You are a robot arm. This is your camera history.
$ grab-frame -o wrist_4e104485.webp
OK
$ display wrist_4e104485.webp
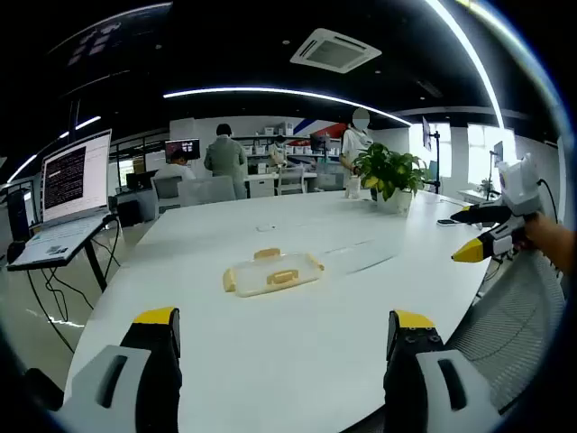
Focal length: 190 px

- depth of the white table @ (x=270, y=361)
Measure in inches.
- 7.5 in
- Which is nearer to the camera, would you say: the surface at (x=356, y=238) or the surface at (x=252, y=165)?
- the surface at (x=356, y=238)
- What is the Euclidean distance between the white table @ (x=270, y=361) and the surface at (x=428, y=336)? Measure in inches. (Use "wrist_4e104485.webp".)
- 7.6 in
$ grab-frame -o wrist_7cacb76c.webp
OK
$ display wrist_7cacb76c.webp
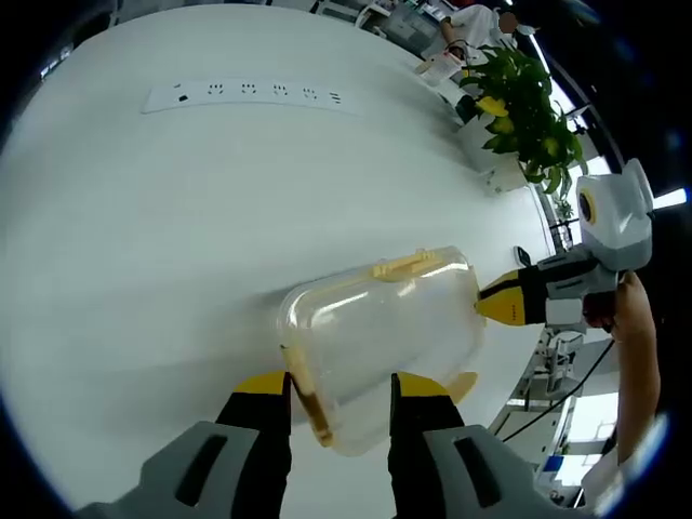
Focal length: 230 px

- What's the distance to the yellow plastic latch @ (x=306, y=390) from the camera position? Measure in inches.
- 4.0 in
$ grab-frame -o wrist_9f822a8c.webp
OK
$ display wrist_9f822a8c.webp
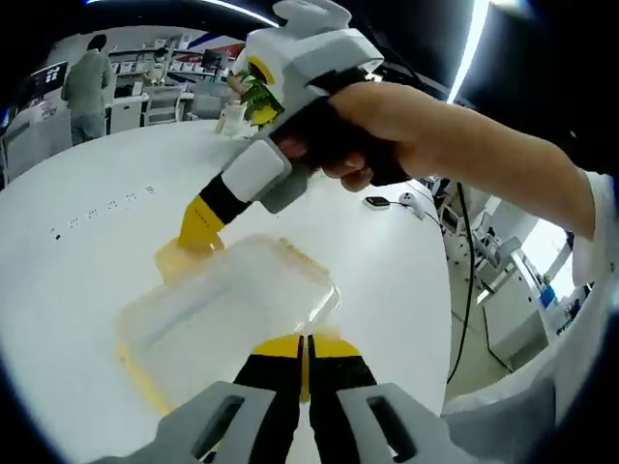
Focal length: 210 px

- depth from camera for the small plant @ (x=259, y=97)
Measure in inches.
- 16.5 in
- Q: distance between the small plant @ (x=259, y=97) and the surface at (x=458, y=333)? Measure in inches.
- 85.7 in
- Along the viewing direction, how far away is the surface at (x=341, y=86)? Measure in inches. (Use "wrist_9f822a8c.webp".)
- 3.4 in
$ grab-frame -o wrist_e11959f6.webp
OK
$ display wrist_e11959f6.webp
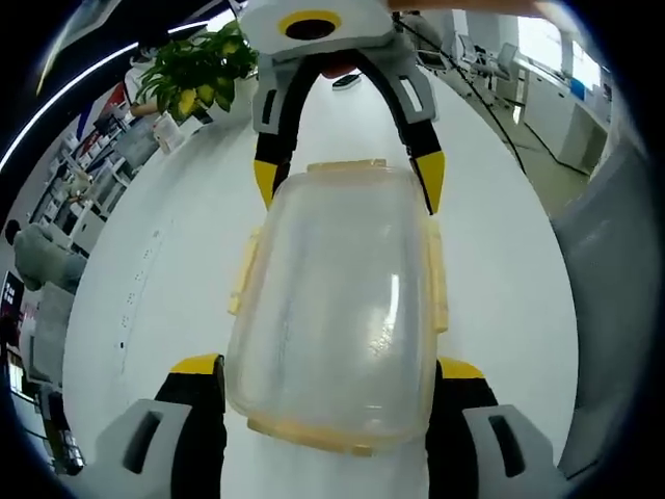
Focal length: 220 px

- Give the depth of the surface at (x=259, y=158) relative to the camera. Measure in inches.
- 5.9 in
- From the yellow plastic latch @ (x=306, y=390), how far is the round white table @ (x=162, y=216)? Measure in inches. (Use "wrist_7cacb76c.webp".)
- 6.6 in
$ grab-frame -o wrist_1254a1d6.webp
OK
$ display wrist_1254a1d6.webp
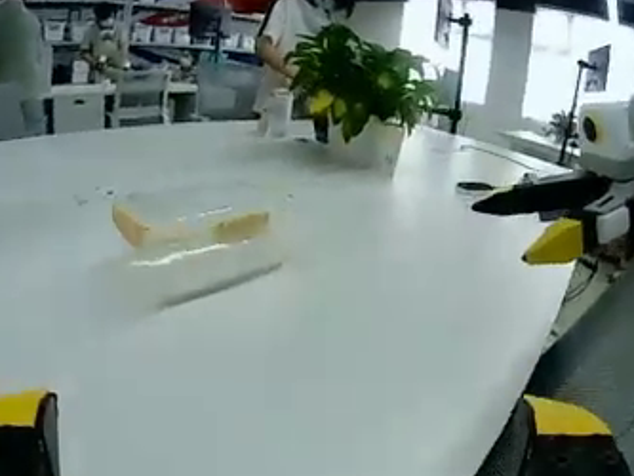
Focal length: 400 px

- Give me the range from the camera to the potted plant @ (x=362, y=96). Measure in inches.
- 33.2 in
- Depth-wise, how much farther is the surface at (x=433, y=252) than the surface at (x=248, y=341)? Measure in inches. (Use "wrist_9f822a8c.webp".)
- 12.5 in
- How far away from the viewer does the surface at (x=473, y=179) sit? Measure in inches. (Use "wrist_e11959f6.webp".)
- 8.5 in
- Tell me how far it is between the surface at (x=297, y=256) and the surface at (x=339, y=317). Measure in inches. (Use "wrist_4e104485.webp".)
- 8.1 in
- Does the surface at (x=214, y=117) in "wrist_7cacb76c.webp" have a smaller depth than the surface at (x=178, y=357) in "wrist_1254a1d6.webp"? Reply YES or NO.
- YES
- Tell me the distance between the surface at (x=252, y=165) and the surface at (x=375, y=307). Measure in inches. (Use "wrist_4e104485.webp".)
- 237.6 in
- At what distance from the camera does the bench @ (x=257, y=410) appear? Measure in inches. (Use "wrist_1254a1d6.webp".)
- 9.8 in
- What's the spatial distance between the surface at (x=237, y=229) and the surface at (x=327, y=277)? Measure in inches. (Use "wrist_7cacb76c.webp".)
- 3.4 in
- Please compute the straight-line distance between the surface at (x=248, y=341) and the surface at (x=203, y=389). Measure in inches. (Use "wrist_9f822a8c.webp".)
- 2.8 in
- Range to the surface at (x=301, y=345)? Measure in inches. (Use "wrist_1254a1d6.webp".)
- 12.6 in
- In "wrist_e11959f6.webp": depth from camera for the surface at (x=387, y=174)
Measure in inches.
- 5.5 in
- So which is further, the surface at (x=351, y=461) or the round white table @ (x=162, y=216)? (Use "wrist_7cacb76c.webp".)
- the surface at (x=351, y=461)
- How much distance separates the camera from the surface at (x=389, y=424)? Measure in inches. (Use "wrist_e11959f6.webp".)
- 2.9 in
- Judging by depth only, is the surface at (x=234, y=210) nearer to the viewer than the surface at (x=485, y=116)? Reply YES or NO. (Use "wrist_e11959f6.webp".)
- YES
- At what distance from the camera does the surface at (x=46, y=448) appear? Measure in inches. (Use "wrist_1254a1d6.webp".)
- 2.9 in
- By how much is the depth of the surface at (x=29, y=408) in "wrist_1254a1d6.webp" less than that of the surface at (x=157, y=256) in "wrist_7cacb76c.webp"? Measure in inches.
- 2.1 in
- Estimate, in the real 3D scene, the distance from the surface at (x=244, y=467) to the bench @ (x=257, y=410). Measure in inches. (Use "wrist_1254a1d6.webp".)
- 1.9 in
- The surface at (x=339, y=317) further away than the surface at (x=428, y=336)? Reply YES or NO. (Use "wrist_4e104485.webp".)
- YES
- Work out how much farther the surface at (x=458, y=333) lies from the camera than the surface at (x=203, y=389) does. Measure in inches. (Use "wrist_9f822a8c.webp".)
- 47.9 in
